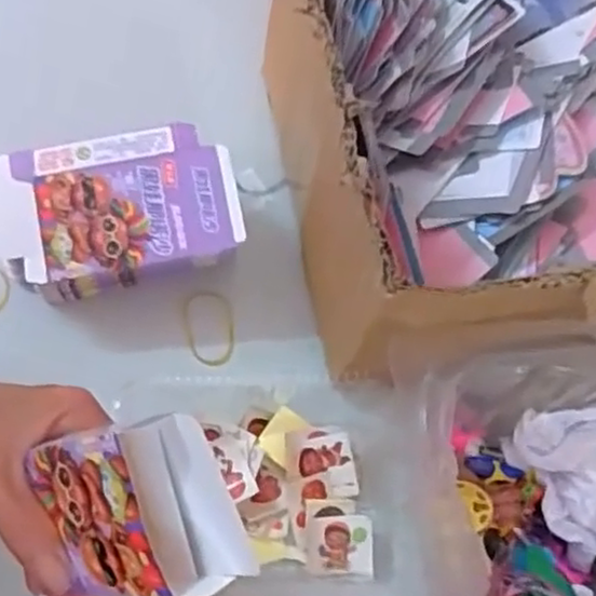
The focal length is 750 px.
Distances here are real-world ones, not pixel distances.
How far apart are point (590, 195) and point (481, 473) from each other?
0.170 m

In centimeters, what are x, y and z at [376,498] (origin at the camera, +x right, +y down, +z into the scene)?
(4.5, 12.4, 46.3)

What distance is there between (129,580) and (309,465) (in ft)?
0.596

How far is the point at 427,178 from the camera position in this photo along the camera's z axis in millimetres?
457

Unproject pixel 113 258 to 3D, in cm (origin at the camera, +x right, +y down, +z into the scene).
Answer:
(-11.2, -2.3, 43.8)

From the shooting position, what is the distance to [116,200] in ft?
1.455

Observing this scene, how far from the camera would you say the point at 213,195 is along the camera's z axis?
44.9 cm

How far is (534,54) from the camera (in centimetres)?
47.2

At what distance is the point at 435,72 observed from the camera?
45.1cm

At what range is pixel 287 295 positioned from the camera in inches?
20.03

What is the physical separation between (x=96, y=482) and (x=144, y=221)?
203mm

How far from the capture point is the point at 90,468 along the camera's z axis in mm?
277

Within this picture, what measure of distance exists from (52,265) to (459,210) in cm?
23.8

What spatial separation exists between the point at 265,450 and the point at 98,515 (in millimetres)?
170

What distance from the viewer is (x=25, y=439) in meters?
0.302

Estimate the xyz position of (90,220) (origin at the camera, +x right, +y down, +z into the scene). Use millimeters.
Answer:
(-127, -46, 441)

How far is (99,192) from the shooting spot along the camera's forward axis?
44.5cm
